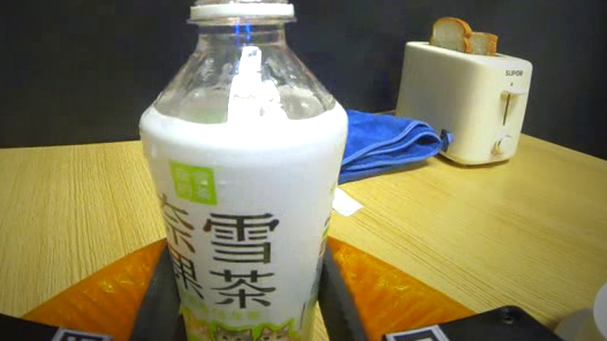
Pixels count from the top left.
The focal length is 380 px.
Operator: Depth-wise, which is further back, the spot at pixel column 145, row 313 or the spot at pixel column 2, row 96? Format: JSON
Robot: {"value": "spot at pixel column 2, row 96"}
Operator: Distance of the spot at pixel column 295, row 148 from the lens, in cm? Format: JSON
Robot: {"value_cm": 9}
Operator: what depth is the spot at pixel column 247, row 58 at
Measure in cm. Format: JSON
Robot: {"value_cm": 9}
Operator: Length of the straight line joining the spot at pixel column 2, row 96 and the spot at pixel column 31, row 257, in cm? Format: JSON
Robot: {"value_cm": 26}
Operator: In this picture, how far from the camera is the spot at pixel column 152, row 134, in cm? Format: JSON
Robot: {"value_cm": 9}
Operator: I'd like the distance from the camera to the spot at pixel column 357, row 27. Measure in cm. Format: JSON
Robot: {"value_cm": 53}
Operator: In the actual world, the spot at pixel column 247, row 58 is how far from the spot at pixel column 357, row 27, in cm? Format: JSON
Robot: {"value_cm": 49}
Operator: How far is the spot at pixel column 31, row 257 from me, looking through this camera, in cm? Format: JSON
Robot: {"value_cm": 24}
